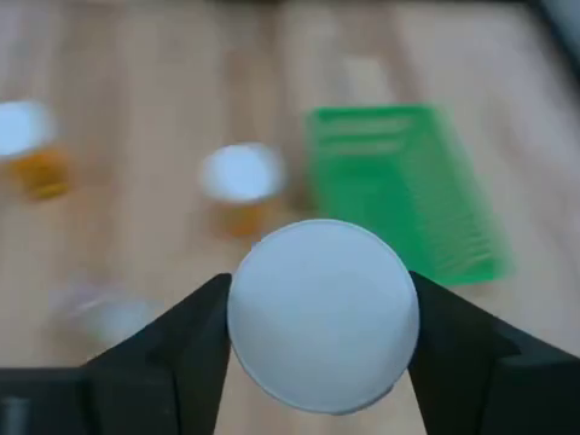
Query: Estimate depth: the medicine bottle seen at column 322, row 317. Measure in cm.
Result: 8.5 cm
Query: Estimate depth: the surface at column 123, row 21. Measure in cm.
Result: 38.2 cm
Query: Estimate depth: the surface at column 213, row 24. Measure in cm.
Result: 40.1 cm
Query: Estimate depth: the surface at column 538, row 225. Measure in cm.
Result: 35.9 cm
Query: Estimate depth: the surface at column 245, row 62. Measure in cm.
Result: 38.5 cm
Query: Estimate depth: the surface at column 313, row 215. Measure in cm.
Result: 32.3 cm
